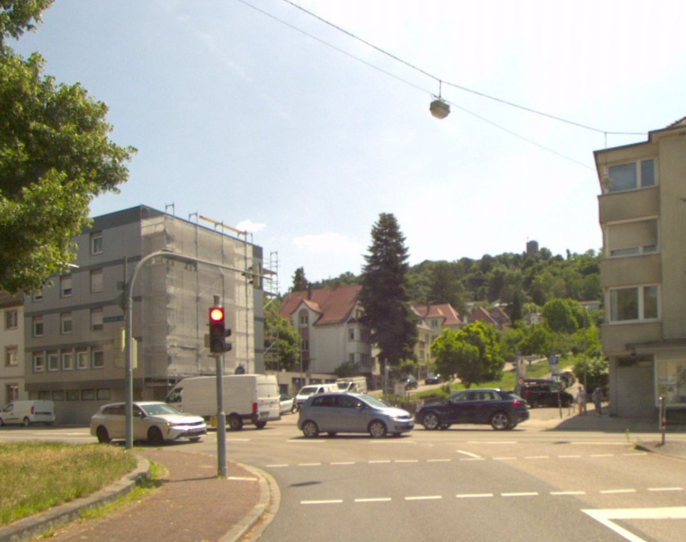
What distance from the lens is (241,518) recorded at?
7.03 m

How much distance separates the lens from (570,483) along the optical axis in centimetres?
879

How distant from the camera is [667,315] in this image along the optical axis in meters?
23.1

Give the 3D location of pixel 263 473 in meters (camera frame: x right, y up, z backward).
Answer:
(-1.66, -4.27, -11.43)

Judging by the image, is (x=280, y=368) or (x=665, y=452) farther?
(x=280, y=368)

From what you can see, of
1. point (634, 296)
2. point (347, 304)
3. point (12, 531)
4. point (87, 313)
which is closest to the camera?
point (12, 531)

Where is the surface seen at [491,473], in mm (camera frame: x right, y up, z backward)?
(2865, -3813, -10028)

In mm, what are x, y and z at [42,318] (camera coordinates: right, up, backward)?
(-22976, -3912, -45338)

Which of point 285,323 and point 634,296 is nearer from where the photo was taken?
point 634,296

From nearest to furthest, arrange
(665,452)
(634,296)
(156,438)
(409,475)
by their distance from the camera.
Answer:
(409,475)
(665,452)
(156,438)
(634,296)

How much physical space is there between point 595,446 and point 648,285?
13.4 metres

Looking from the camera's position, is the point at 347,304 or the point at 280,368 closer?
the point at 280,368

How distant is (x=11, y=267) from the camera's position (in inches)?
391

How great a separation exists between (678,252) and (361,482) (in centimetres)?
2004

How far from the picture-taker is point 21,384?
151 ft

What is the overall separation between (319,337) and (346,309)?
4943mm

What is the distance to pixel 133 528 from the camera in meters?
6.47

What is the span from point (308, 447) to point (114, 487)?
8.98 metres

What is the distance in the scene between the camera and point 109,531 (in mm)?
6239

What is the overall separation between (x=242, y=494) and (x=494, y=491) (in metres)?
4.09

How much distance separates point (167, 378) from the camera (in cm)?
3873

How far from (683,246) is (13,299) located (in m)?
24.0

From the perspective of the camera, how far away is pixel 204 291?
40914 millimetres
